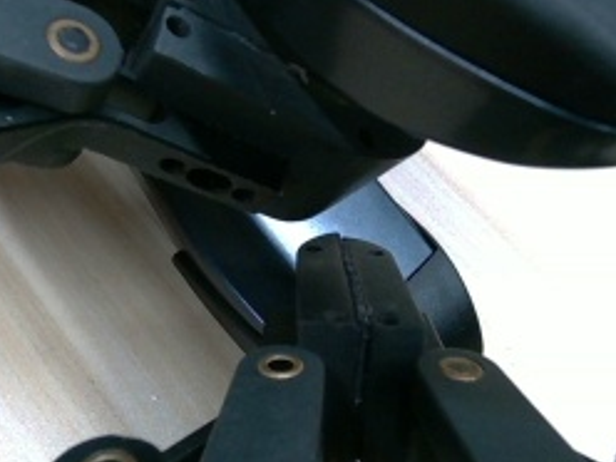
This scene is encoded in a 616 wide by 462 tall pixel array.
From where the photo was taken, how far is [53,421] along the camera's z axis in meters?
0.109

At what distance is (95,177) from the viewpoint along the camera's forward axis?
13.6 cm

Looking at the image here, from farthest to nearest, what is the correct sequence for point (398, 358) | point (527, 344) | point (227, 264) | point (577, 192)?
1. point (577, 192)
2. point (527, 344)
3. point (227, 264)
4. point (398, 358)

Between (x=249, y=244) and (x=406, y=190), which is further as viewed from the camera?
(x=406, y=190)

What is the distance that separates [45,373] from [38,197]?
0.145 ft

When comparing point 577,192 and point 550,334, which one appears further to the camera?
point 577,192

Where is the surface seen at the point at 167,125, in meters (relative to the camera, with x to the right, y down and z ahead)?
(-0.020, -0.015, 0.078)

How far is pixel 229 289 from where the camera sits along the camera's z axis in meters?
0.110

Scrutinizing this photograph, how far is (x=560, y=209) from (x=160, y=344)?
4.47 inches

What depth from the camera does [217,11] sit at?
0.081 m

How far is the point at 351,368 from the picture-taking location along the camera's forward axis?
6.6 centimetres

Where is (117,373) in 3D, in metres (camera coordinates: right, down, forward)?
(-0.041, 0.031, 0.115)

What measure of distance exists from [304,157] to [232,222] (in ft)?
0.135

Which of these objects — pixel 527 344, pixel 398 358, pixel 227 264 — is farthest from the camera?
pixel 527 344

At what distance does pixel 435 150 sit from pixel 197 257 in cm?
7.7

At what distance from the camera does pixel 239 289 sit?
109 mm

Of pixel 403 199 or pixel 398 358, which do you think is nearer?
pixel 398 358

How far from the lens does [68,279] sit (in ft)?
0.403

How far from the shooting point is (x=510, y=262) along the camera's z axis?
14.3 centimetres

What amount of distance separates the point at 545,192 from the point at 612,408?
60 millimetres

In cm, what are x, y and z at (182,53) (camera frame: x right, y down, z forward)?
(-1.7, -2.4, 7.3)

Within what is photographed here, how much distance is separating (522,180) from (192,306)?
0.099 metres

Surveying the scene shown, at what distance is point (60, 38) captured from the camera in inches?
2.49
